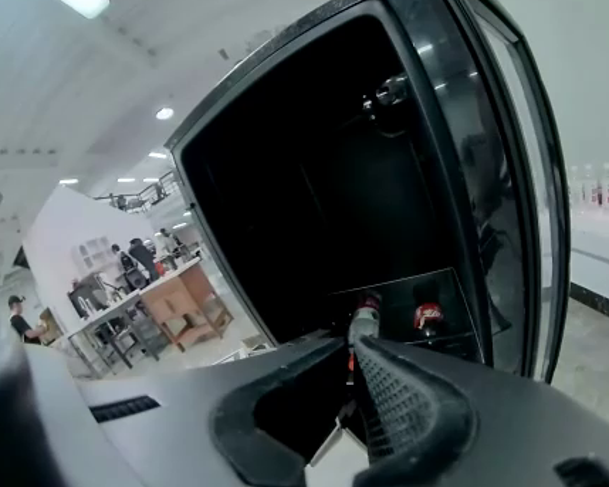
<question>How far away from the viewer does the spot at pixel (422, 61) sit?
(a) 9.3in (b) 4.7in</question>
<answer>(b) 4.7in</answer>
<question>Taking 9in as the threshold, is the spot at pixel (466, 84) beyond it from the camera?
(a) Yes (b) No</question>
<answer>(b) No</answer>
<question>Which one is less deep in the scene, the spot at pixel (210, 305) or the spot at pixel (409, 145)?
(a) the spot at pixel (210, 305) (b) the spot at pixel (409, 145)</question>
<answer>(b) the spot at pixel (409, 145)</answer>
<question>Guess how far the spot at pixel (435, 365) is from the lens.
(a) 1.8in (b) 4.2in (c) 2.7in (d) 6.4in</question>
<answer>(c) 2.7in</answer>
<question>What distance separates the spot at pixel (435, 365) from the spot at pixel (466, 84)?
(a) 6.9in (b) 4.3in</question>
<answer>(a) 6.9in</answer>
